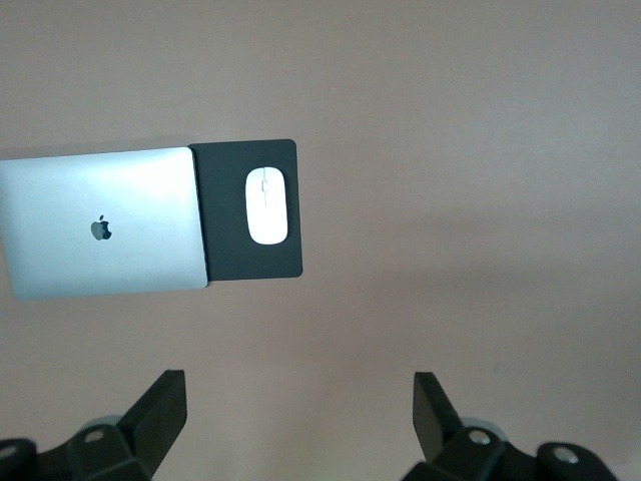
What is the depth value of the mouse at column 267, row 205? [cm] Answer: ~57.9 cm.
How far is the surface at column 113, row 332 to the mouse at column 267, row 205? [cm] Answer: ~32.1 cm.
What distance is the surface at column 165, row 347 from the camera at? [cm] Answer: ~61.8 cm.
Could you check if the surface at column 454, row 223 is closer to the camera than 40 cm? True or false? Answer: False.
